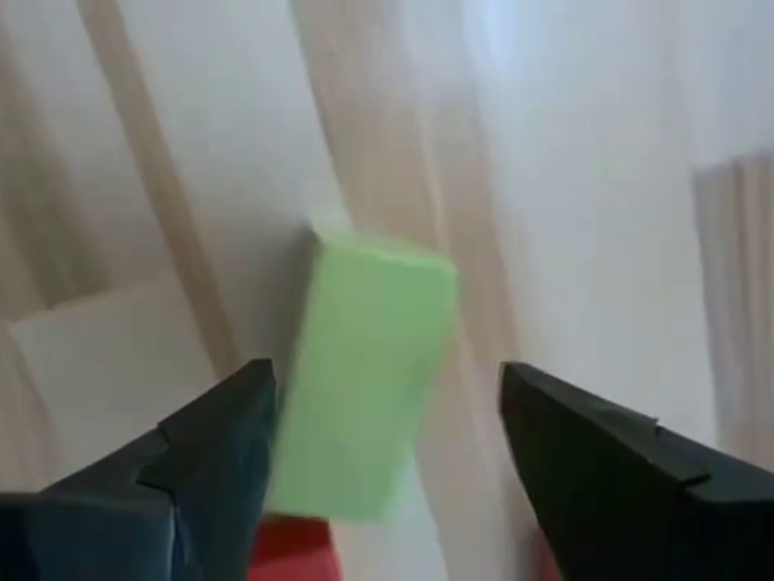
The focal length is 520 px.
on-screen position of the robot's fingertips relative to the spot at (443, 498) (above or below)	above
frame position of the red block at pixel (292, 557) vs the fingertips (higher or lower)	lower
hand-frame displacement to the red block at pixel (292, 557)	0.02 m to the left; 0.06 m down; 0.01 m forward
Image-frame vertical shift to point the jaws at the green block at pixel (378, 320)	up
